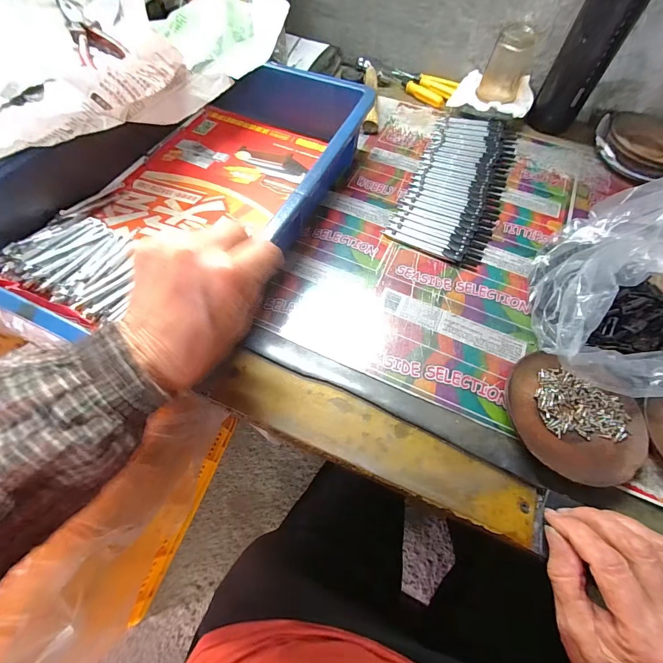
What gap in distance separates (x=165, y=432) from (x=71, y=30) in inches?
20.83

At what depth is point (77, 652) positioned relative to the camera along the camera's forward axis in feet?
1.396

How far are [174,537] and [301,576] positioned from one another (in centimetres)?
53.2

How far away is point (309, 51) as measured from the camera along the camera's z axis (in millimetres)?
540

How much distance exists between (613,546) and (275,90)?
59.0 cm

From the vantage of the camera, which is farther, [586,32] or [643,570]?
[586,32]

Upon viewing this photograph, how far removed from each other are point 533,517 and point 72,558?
1.634ft

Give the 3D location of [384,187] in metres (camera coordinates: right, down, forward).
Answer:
(0.072, -0.194, 0.441)

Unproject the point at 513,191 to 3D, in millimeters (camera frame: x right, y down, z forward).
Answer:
(247, -190, 445)

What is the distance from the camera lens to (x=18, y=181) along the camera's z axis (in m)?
0.334

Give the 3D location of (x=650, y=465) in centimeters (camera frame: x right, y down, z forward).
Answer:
(27.3, 11.4, 28.0)

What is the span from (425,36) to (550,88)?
0.695ft

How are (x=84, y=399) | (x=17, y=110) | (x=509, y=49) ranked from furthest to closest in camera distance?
(x=509, y=49) > (x=17, y=110) > (x=84, y=399)

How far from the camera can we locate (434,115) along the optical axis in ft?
1.693

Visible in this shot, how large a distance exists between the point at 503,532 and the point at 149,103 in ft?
1.805

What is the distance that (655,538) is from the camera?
0.211 meters

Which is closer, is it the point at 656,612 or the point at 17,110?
the point at 656,612

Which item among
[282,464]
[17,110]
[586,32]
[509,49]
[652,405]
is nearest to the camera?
[652,405]

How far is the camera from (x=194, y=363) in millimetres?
188

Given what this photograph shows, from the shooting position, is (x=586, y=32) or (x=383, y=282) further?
(x=586, y=32)

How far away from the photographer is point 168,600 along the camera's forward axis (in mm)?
748

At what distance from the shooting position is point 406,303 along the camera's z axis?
1.166 feet

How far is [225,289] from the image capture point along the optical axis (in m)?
0.177
